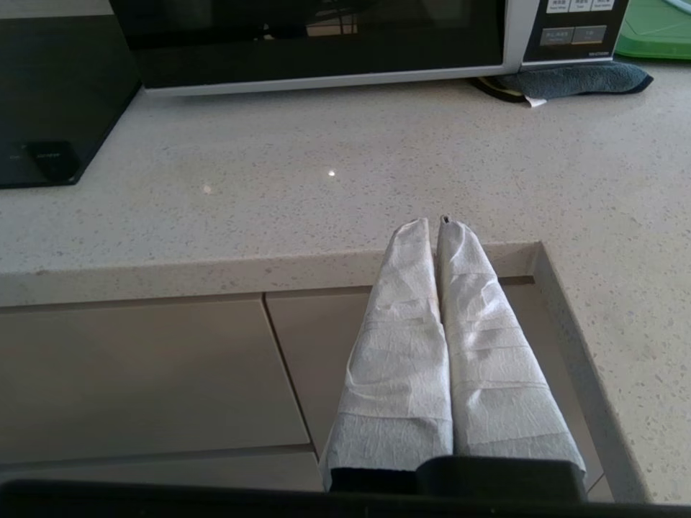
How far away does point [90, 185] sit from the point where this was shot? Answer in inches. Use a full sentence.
The depth of point [90, 185] is 16.9 inches.
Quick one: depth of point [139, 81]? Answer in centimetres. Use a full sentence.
From the viewpoint of this photo, point [139, 81] is 56.4 centimetres away.
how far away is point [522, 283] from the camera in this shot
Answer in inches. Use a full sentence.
Measured from the camera, point [522, 283] is 13.7 inches away.
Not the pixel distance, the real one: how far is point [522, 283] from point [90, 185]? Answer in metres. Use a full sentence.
Point [522, 283] and point [90, 185] sit about 0.380 metres from each other.
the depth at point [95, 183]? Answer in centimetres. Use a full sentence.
From where the picture was taken, point [95, 183] is about 43.2 centimetres away.
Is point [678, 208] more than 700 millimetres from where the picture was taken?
no
